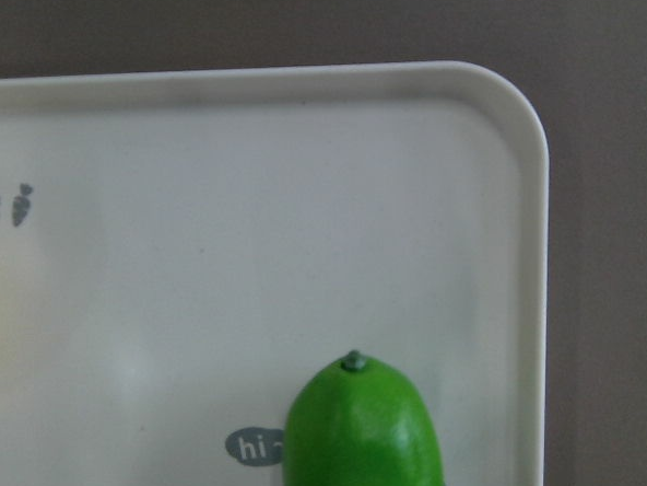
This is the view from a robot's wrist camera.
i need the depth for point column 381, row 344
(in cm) 19.2
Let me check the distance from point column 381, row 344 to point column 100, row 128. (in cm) 13.5
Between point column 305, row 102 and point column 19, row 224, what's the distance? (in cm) 12.2
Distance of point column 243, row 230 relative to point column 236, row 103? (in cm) 4.7
